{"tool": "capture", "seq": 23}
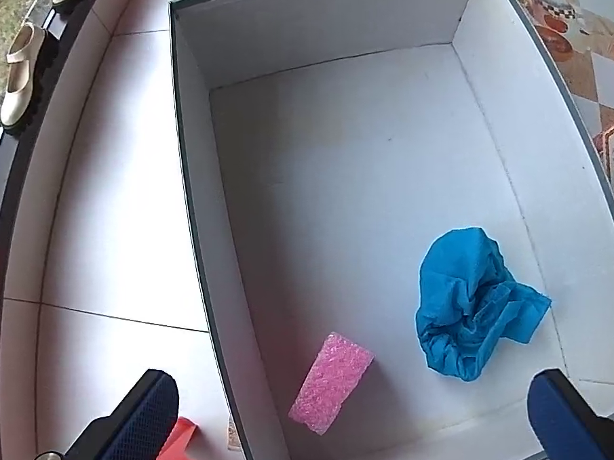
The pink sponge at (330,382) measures 2.2 cm across.
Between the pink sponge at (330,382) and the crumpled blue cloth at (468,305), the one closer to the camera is the pink sponge.
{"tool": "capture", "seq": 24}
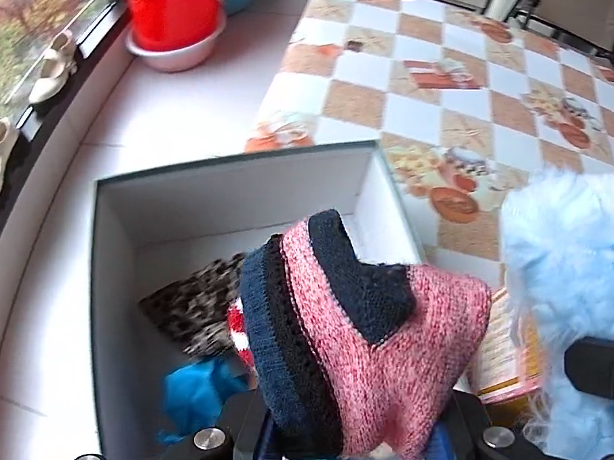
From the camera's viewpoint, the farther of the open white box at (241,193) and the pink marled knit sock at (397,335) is the open white box.
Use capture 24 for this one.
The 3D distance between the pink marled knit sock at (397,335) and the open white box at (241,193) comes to 24.9 cm.
